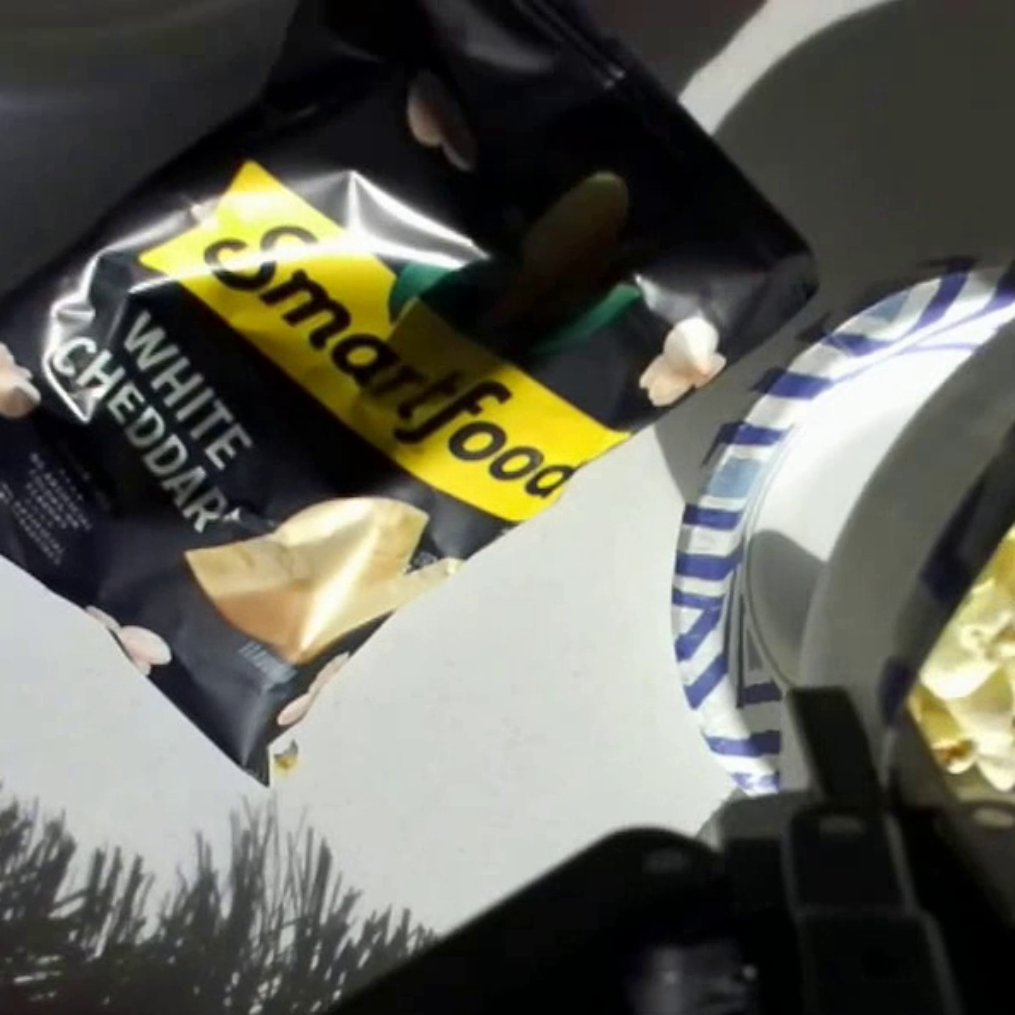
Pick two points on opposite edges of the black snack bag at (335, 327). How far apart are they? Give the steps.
Real size ≈ 15.5 cm
Opposite edges: (42, 583), (640, 63)
Apparent size = √((640 - 42)² + (583 - 63)²) = 792 px
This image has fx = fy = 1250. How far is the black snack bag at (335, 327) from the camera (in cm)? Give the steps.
Distance from the camera = focal length × real size / apparent size = 1250 × 15.5 / 792 = 24.5 cm
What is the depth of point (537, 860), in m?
0.336
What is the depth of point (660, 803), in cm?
33.6
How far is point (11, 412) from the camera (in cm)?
24.1
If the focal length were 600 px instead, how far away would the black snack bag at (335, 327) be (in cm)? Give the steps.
Distance from the camera = focal length × real size / apparent size = 600 × 15.5 / 792 = 11.7 cm
